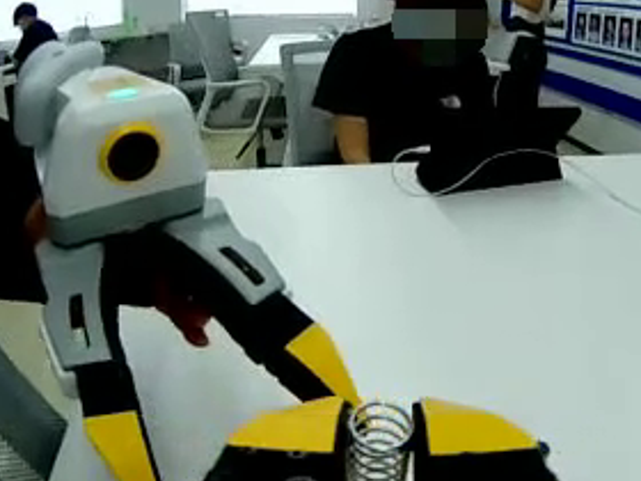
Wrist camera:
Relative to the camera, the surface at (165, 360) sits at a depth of 351 mm.
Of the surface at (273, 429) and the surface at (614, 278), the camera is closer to the surface at (273, 429).
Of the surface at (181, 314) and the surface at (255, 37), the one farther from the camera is the surface at (255, 37).
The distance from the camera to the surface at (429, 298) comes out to 421 mm.
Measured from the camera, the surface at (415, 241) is 518 mm away.
